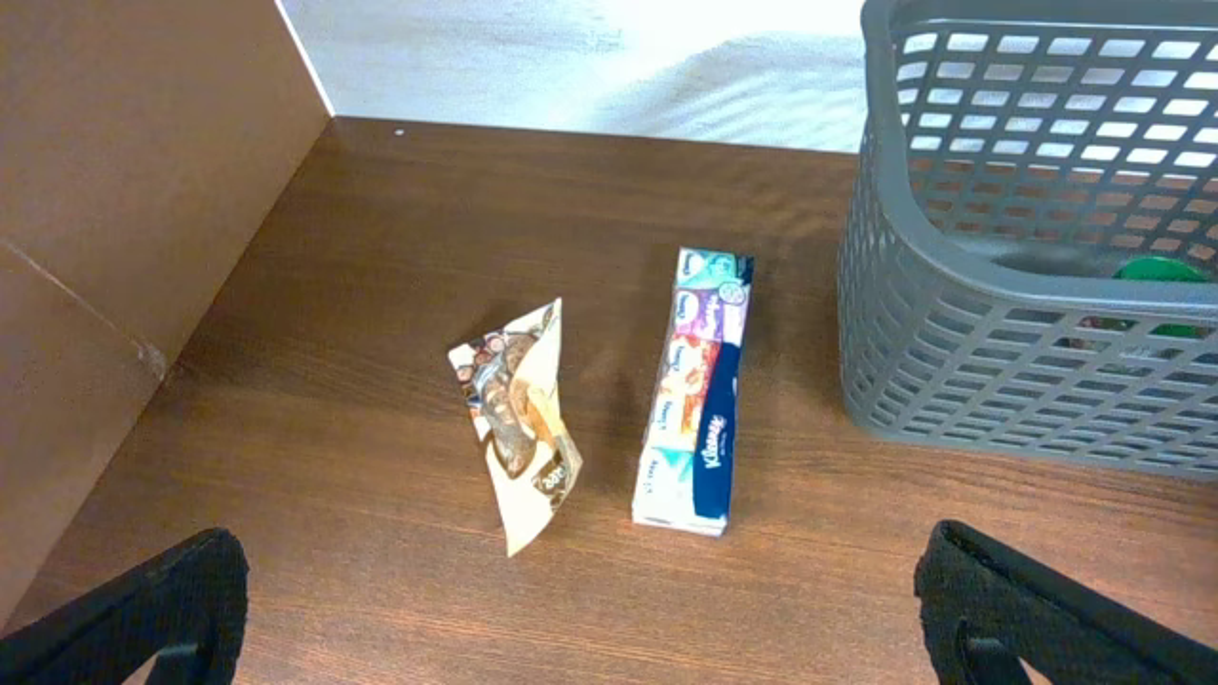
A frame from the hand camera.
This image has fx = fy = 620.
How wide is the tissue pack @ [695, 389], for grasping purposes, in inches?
2.6 inches.
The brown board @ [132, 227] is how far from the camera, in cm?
57.1 centimeters.
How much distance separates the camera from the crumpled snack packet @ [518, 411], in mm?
525 millimeters.
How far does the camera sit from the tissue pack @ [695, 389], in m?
0.522 meters.
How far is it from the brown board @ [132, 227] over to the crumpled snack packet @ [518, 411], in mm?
408 millimeters.
